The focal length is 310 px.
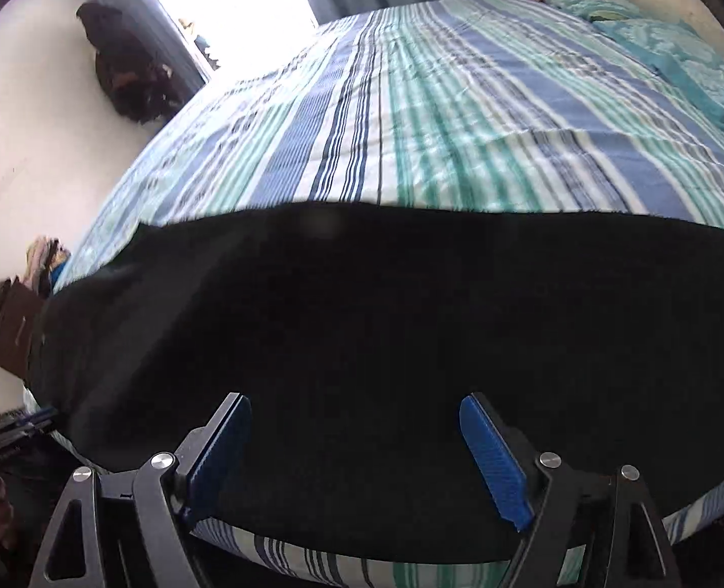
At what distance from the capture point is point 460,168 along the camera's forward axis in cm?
21.5

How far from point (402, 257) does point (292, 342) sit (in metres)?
0.078

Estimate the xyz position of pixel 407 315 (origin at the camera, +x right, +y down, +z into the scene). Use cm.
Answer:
(2.3, 1.1, 15.3)

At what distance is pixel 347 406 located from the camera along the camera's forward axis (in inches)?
5.39

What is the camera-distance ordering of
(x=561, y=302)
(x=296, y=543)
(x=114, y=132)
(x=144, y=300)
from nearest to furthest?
(x=296, y=543)
(x=561, y=302)
(x=144, y=300)
(x=114, y=132)

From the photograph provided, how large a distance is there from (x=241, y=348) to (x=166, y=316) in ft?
0.272

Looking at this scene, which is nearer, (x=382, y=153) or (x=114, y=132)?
(x=382, y=153)

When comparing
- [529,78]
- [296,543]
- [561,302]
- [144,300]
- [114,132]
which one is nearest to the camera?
[296,543]

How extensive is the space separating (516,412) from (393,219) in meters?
0.131

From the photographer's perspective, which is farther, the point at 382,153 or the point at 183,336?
the point at 382,153

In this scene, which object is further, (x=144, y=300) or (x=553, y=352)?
(x=144, y=300)

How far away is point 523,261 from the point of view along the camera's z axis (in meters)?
0.149

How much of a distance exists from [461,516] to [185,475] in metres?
0.103

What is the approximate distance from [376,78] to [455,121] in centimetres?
22.3

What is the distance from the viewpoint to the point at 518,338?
129mm

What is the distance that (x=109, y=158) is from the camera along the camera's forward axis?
1.603m

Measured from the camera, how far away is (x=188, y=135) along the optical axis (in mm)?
584

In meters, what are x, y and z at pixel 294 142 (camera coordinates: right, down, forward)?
(-0.078, -0.181, 0.330)

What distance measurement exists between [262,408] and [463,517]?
0.112 m

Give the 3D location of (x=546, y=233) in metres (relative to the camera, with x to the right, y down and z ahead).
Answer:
(0.106, -0.036, 0.154)

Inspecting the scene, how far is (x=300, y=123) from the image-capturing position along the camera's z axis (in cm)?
36.1

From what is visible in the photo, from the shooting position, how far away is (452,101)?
29.4 cm

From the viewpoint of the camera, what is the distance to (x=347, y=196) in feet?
0.754
